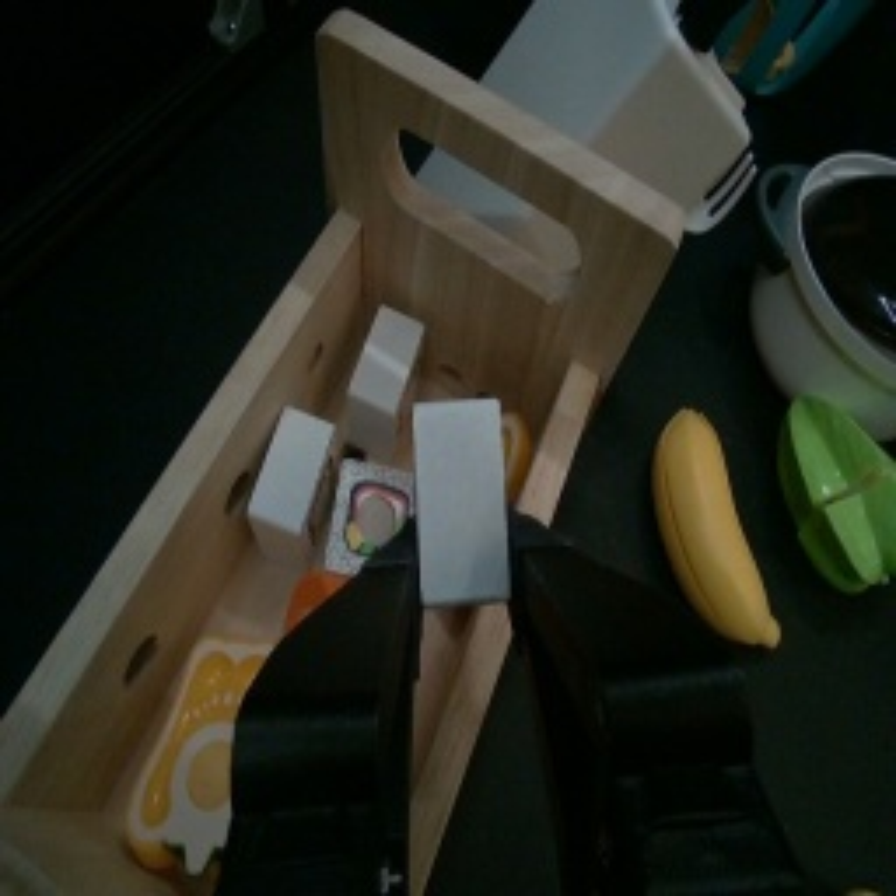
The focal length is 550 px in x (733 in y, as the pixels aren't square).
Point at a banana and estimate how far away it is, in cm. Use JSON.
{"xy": [708, 526], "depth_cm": 23.9}
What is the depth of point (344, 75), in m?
0.172
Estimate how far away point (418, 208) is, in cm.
19.8
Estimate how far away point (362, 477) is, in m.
0.209
